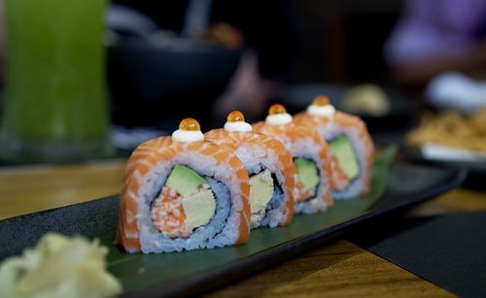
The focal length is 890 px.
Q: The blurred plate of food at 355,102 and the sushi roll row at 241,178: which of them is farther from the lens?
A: blurred plate of food
